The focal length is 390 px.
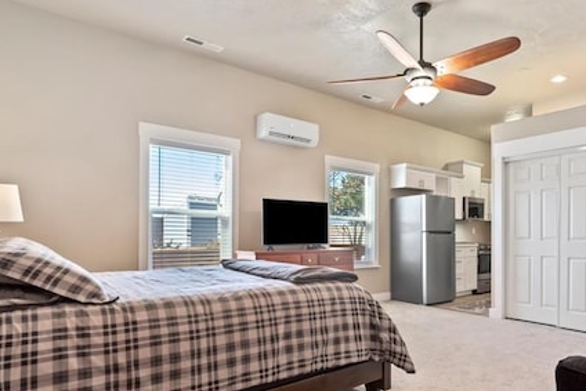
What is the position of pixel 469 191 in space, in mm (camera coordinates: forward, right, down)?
(6740, 3216, -74)

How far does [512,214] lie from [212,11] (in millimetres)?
3880

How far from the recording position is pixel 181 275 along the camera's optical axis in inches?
107

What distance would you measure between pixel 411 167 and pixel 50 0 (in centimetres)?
457

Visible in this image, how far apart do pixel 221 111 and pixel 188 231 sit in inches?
54.7

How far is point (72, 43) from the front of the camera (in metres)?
3.91

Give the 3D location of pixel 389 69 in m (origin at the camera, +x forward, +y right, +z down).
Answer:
(4.53, 1.13, -1.44)

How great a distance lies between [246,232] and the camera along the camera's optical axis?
4.68 meters

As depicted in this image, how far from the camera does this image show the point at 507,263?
4410 millimetres

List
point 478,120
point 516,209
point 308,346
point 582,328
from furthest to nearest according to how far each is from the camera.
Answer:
point 478,120
point 516,209
point 582,328
point 308,346

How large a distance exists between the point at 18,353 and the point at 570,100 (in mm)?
6238

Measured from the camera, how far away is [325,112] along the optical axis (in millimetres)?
5483

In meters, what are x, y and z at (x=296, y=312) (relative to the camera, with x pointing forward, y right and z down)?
(2.01, 0.03, 0.62)

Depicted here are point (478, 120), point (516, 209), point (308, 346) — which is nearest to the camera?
point (308, 346)

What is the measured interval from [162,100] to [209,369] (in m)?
3.21

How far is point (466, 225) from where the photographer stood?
703 centimetres

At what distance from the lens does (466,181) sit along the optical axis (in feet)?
22.0

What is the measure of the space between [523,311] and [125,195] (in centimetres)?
454

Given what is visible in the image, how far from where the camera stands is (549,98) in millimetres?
5184

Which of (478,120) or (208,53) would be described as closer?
(208,53)

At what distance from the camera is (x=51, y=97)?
3791 millimetres

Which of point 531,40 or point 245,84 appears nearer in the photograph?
point 531,40

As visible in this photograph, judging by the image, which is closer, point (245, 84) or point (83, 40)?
point (83, 40)
